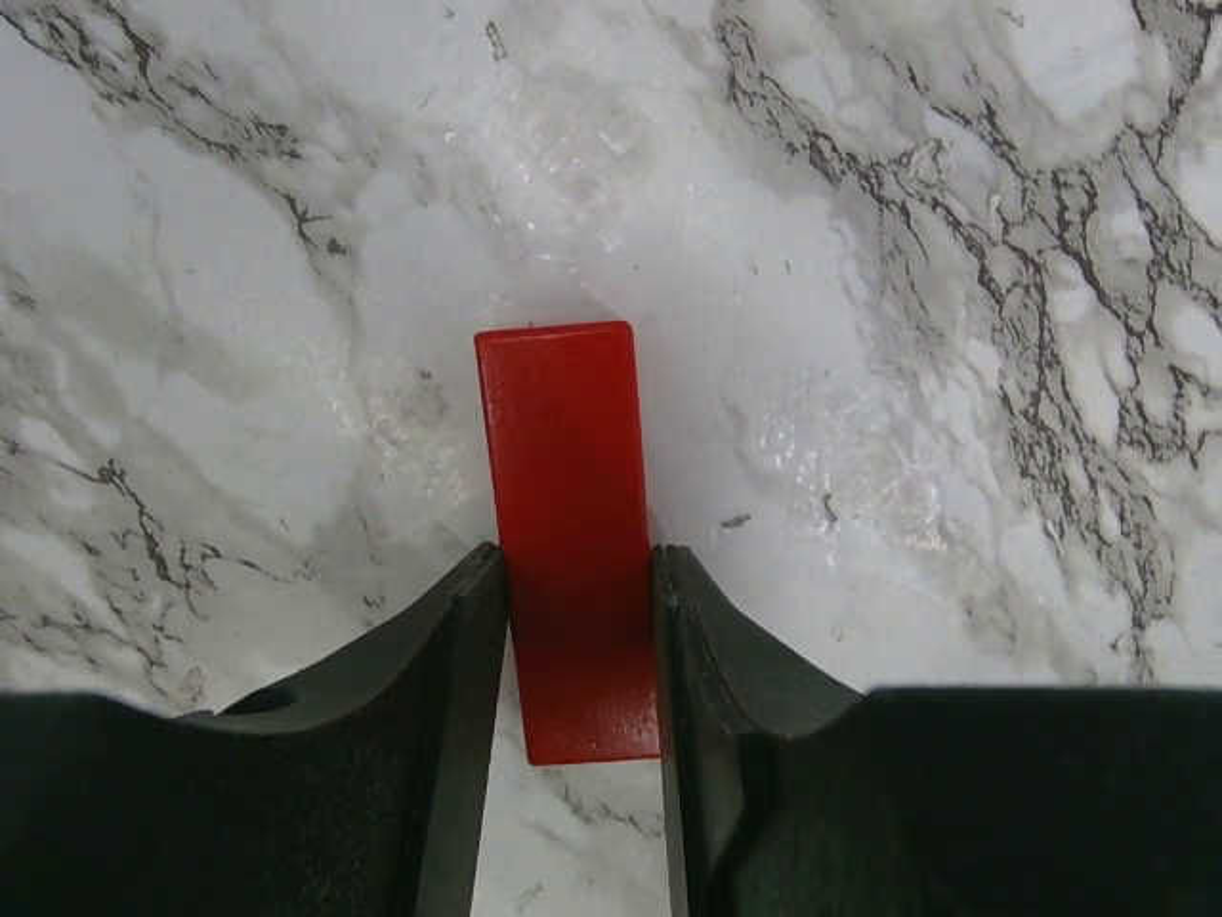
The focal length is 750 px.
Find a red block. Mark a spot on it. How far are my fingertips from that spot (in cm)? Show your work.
Where the fingertips would meet: pixel (581, 562), depth ≈ 14.9 cm
Red block: pixel (562, 411), depth ≈ 13.2 cm
Ahead = object depth − fingertip depth = 13.2 − 14.9 = -1.7 cm
Right of the fingertips ≈ -0.3 cm
Down from the fingertips ≈ -2.8 cm
Distance = √(ahead² + right² + down²) = √((-1.7)² + (-0.3)² + (-2.8)²) = 3.3 cm
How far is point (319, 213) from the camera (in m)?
0.140
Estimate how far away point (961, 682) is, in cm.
16.7
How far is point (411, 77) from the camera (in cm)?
13.5
